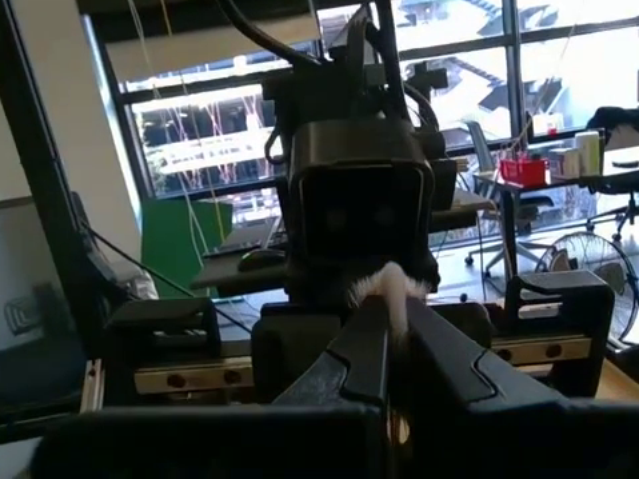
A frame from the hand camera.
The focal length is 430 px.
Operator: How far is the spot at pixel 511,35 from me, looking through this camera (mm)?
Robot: Somewhere near 3226 mm.
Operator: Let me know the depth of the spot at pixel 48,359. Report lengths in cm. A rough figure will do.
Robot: It's roughly 171 cm from the lens.
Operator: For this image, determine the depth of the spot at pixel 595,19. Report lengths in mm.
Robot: 3164 mm from the camera.
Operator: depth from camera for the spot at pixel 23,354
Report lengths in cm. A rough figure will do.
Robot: That's 180 cm.
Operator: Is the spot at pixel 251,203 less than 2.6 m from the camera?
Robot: no
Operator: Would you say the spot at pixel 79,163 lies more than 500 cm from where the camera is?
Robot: no
